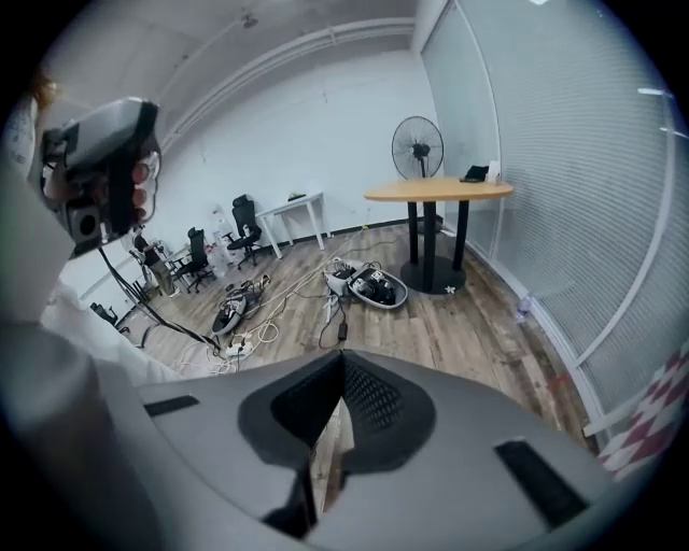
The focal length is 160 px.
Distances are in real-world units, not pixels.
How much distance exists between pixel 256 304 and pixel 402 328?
1.376m

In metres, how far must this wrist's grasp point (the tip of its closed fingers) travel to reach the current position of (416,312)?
1.068

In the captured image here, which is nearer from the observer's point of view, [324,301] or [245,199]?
[324,301]

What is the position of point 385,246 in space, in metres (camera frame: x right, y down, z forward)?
(0.507, -0.304, 1.935)

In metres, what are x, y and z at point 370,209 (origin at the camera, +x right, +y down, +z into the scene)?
(0.411, -0.974, 2.416)

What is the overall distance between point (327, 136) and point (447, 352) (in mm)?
2718

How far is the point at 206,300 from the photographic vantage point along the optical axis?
1.893m

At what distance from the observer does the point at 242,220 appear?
8.458 feet

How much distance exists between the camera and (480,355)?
654 millimetres

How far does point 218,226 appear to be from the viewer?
284.7 cm

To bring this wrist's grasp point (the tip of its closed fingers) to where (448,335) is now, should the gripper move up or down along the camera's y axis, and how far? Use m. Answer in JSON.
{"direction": "down", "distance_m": 0.317}

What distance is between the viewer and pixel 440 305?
101.7 centimetres

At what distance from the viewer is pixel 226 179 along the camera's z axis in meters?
2.324

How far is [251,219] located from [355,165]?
6.523 ft

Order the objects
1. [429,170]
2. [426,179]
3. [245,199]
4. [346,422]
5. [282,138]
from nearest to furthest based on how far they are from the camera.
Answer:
1. [346,422]
2. [426,179]
3. [429,170]
4. [282,138]
5. [245,199]

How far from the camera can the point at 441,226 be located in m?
2.073

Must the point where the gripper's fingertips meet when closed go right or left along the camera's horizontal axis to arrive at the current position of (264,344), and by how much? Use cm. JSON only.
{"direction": "left", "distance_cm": 57.9}

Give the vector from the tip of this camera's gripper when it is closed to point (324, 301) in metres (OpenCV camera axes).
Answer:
(-0.159, 0.198, 1.229)

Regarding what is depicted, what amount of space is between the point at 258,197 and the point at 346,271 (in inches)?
88.84

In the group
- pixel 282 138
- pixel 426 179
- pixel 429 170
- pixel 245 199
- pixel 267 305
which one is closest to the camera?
pixel 426 179

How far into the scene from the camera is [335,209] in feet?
8.160

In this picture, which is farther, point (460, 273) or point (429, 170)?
point (429, 170)

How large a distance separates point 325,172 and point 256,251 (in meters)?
2.007

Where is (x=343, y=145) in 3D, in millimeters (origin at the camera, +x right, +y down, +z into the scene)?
(-6, -1761, 1936)

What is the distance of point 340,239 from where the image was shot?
8.208 feet

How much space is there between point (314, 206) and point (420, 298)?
6.897ft

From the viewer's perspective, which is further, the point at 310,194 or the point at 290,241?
the point at 290,241
